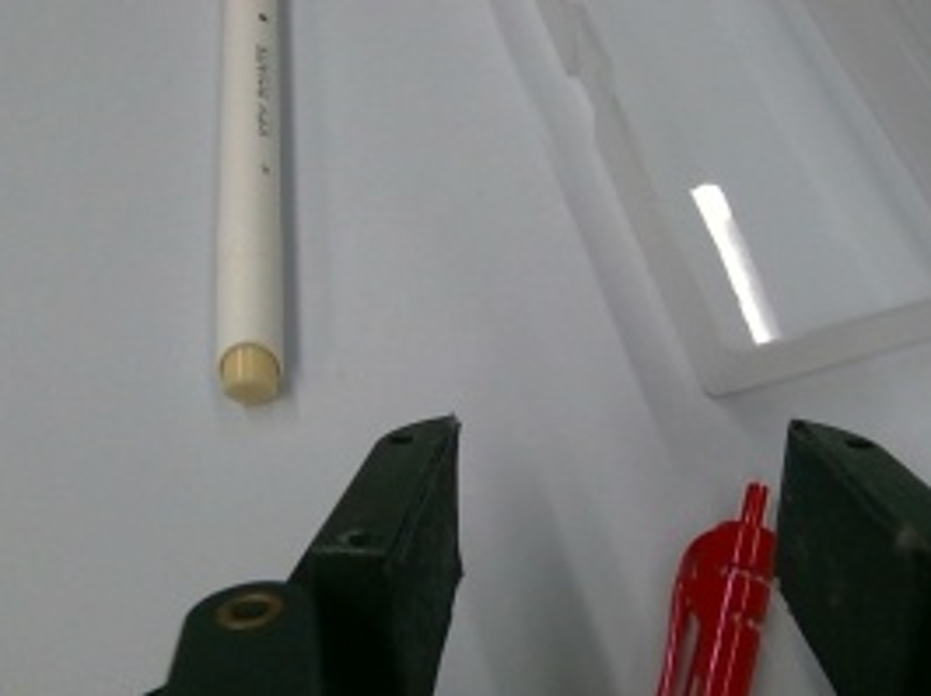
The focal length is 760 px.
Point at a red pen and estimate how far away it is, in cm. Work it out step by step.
Pixel: (712, 645)
Edges: (667, 652), (753, 670)
Apparent size = sqrt((753 - 667)^2 + (670 - 652)^2) = 88 px
Real size: about 1.4 cm
Depth = focal length * real size / apparent size = 760 * 1.4 / 88 = 12.1 cm
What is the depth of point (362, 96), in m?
0.187
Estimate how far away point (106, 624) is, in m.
0.138
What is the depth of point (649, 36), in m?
0.195
